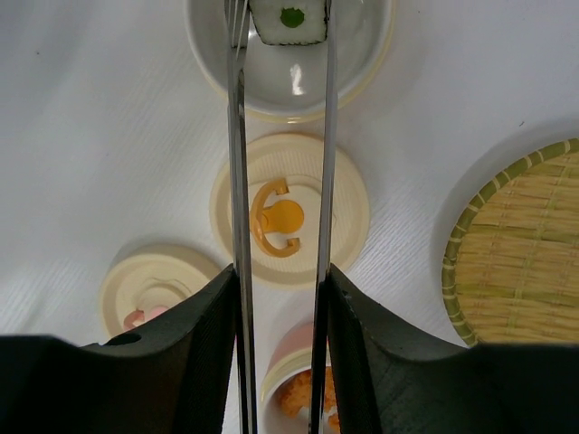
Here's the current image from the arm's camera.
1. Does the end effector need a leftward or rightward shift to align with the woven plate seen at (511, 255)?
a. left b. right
b
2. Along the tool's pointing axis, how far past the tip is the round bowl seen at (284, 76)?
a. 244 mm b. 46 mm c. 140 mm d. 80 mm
c
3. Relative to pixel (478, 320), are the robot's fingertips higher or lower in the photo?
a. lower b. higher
b
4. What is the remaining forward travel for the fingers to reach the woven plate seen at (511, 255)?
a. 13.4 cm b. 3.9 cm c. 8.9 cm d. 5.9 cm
d
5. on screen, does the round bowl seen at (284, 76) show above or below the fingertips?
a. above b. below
a
